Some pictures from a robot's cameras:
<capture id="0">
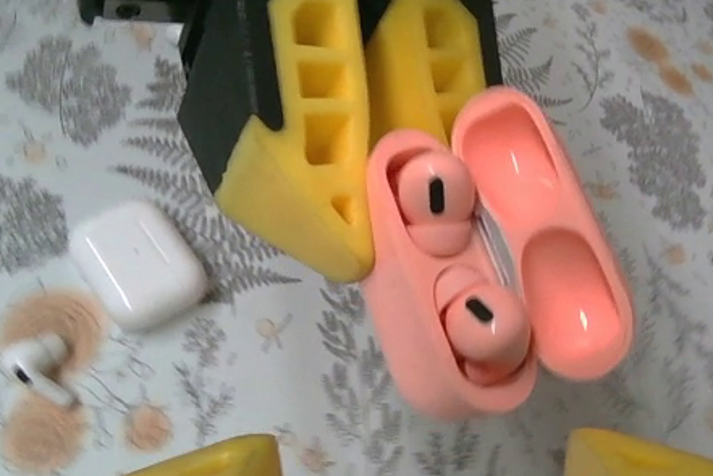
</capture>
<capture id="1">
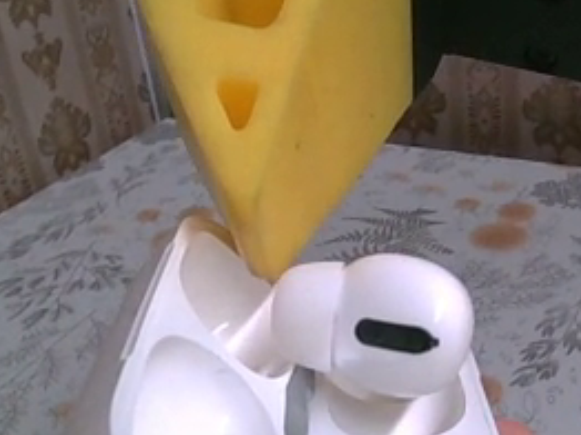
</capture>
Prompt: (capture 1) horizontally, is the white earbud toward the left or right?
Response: right

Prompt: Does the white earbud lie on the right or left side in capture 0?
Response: left

